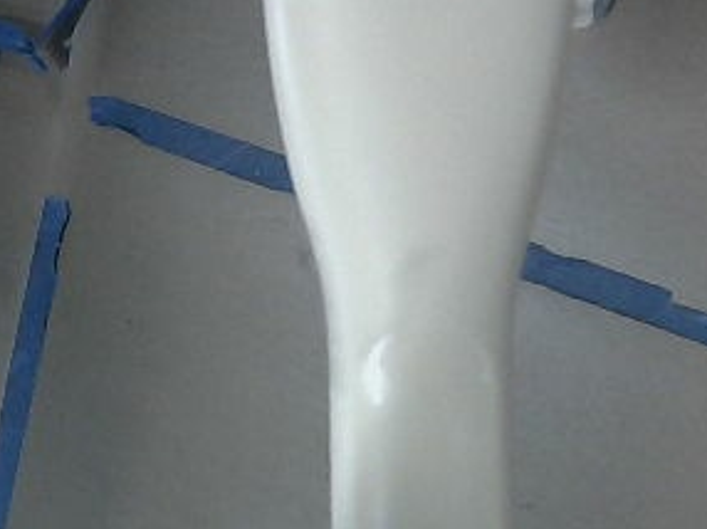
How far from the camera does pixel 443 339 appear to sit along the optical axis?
148mm

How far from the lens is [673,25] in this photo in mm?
284

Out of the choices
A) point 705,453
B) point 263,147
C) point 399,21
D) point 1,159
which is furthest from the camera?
point 1,159

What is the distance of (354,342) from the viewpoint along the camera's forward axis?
151mm

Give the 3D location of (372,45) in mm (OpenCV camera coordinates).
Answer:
(2, -28, 148)

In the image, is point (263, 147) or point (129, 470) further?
point (129, 470)

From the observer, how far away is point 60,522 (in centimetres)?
37.8

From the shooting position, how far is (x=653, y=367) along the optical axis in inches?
11.97

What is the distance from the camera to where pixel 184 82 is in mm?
329

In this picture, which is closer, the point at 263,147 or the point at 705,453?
the point at 705,453

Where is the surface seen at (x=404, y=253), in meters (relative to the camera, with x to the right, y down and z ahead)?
(0.007, -0.001, 0.149)

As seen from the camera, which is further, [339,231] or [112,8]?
[112,8]

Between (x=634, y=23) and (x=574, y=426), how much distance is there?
0.353 feet

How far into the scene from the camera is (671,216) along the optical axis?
29.4 centimetres

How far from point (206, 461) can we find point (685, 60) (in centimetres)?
18.2

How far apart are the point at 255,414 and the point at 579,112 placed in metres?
0.13

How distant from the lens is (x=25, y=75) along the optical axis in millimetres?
345

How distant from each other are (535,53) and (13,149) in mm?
238

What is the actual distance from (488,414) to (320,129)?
0.04 m

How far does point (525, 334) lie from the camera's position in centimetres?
31.3

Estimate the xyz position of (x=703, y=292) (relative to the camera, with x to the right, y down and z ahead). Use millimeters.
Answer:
(90, 7, 296)

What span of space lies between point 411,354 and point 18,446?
0.26 m

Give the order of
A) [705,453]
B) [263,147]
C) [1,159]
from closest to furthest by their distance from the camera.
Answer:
[705,453]
[263,147]
[1,159]
